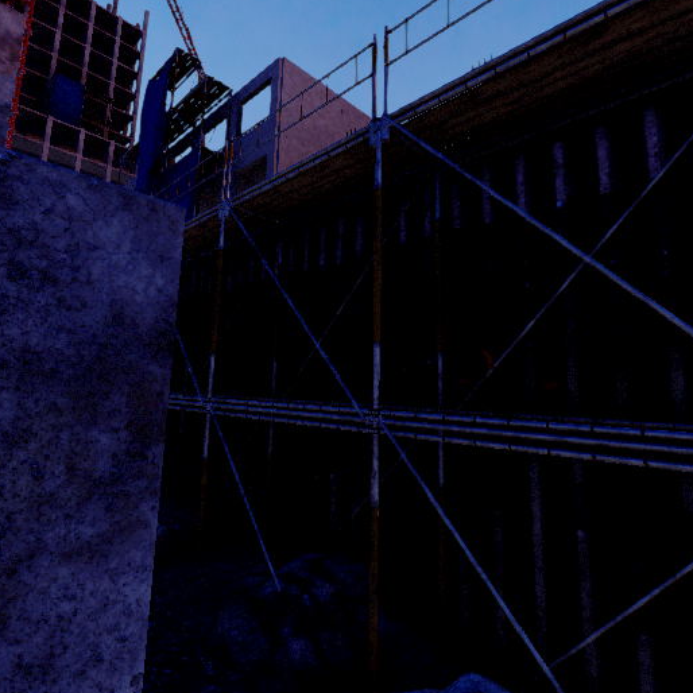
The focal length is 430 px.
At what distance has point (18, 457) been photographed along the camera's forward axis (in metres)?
0.91

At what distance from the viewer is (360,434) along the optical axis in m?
7.64

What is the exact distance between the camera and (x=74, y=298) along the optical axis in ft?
3.24

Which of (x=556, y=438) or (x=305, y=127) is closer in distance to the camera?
(x=556, y=438)

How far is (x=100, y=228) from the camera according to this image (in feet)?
3.38

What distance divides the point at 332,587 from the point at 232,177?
20.0 metres

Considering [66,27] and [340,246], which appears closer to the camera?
[340,246]

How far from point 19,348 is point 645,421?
5.54 m

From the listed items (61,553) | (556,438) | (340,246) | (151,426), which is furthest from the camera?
(340,246)

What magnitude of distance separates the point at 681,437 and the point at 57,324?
402 centimetres

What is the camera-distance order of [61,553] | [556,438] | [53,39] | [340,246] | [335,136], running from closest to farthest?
[61,553]
[556,438]
[340,246]
[335,136]
[53,39]

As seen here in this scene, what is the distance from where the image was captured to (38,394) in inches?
36.8

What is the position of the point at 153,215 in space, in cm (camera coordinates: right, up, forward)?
(-53, 36, 113)

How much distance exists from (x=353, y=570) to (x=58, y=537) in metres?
6.73

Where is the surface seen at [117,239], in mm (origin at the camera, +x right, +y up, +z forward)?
(-587, 278, 1062)

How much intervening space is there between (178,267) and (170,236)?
0.09m

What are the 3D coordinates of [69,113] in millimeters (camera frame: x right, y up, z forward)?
(-40383, 33964, 58607)

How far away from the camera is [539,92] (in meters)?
5.17

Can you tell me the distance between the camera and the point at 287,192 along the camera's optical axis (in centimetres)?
798

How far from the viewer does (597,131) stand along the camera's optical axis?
5.34 metres

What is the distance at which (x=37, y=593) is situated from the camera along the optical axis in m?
0.93

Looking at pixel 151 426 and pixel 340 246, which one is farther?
pixel 340 246

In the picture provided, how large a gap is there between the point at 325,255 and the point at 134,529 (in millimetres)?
7903
